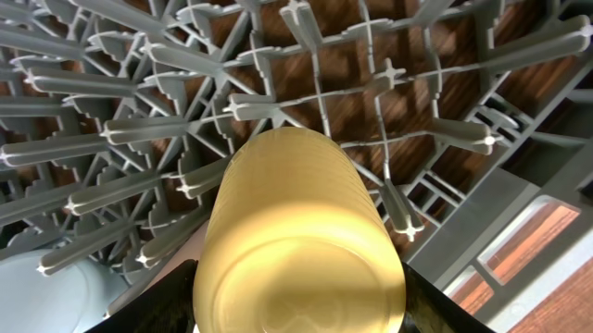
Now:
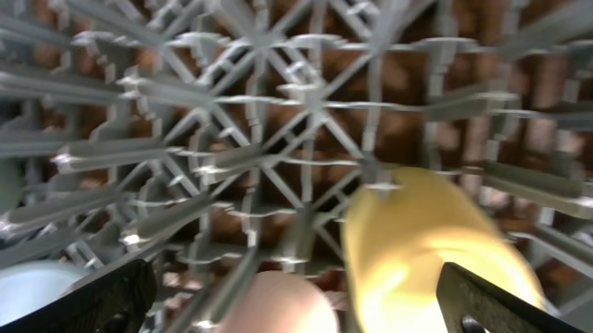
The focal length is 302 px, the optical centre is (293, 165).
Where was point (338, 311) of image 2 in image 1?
hidden
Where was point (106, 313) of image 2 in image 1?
on the gripper
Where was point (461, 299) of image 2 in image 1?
on the gripper
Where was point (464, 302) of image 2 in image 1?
on the gripper
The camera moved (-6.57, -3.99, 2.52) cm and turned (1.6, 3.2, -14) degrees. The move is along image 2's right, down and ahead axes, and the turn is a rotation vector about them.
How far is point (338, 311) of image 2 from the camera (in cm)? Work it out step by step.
In image 1: hidden, so can't triangulate
Depth by eye: about 22.3 cm
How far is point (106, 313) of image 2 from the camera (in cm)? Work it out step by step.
In image 1: it moves with the camera, so can't triangulate
Depth by eye: about 7.2 cm
